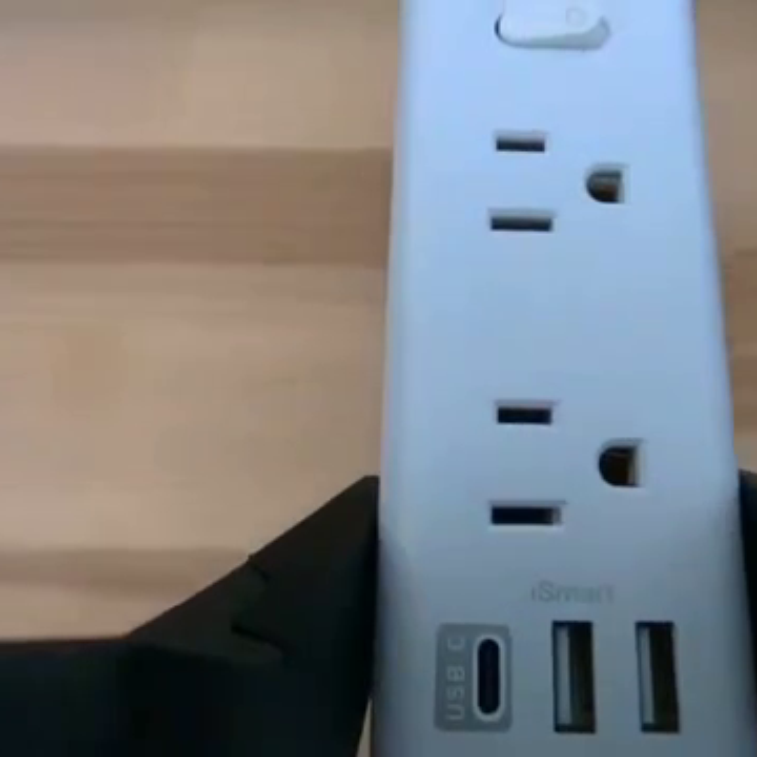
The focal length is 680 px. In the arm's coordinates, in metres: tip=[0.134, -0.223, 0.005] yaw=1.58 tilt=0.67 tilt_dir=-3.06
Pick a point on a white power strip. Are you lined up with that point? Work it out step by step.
White power strip: at (560, 360)
Spot straight below the gripper: (533, 498)
Gap right in the picture: about 0.003 m
Gap up in the picture: about 0.013 m
Picture right, in the arm's axes = (cos(yaw), sin(yaw)) = (cos(1.58), sin(1.58)) = (-0.009, 1.000)
Picture up, in the arm's axes = (-sin(yaw), cos(yaw)) = (-1.000, -0.009)
Move = gap right * picture right + gap up * picture up = 0.003 * (-0.009, 1.000) + 0.013 * (-1.000, -0.009) = (-0.013, 0.003) m
New position = tip + move = (0.134, -0.223) + (-0.013, 0.003) = (0.121, -0.220) m
Length of the move = sqrt((-0.013)^2 + 0.003^2) = 0.013 m
Lined up (within 0.02 m)? 0.013 < 0.02, so yes
